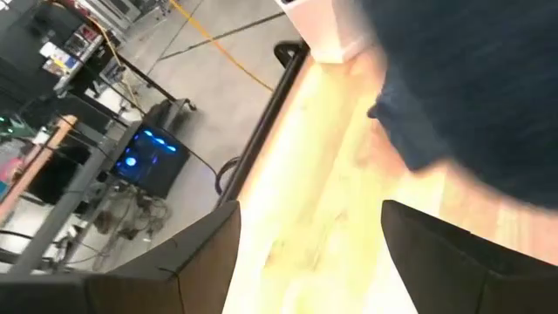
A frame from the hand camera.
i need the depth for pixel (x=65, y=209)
1.98 m
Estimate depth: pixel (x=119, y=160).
2.24 m
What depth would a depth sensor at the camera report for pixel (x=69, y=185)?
2.02 m
